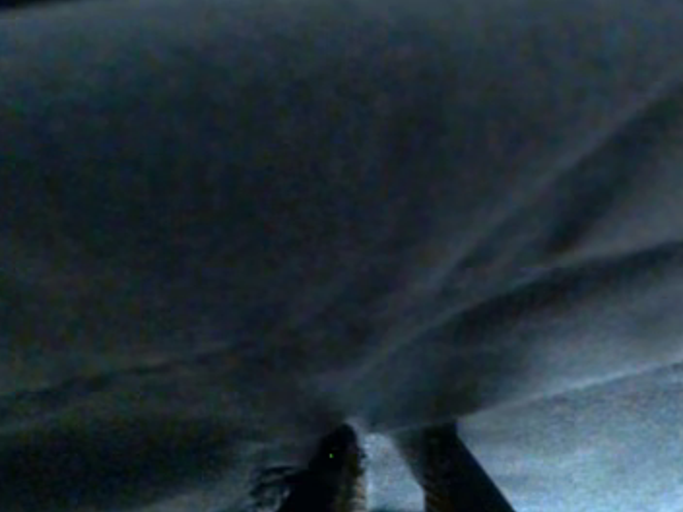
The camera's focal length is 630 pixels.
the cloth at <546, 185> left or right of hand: right
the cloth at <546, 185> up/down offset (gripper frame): up 3.8 cm
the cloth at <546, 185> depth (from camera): 9.8 cm
